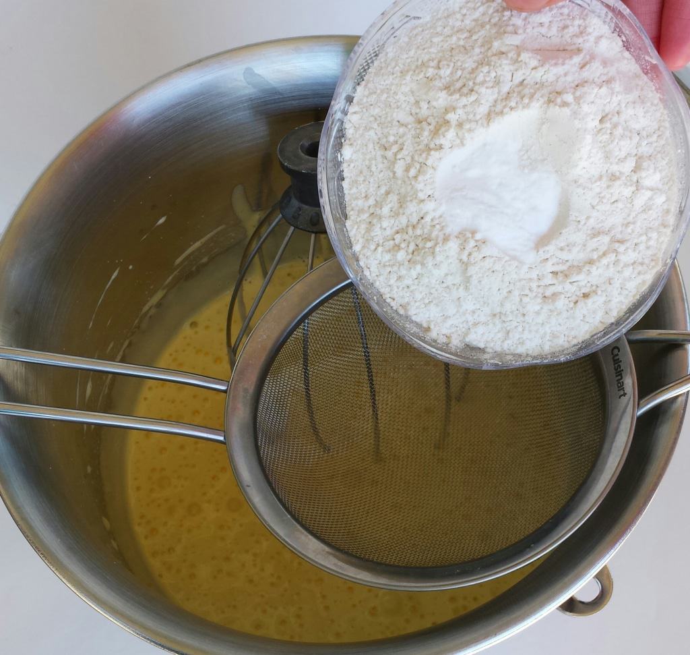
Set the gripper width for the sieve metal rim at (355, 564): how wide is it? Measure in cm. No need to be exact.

13 cm

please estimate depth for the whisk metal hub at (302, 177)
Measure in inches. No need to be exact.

13 in

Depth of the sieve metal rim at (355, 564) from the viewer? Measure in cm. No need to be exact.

31 cm

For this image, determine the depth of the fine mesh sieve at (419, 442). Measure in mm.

357 mm

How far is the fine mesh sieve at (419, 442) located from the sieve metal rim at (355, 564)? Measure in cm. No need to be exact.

6 cm

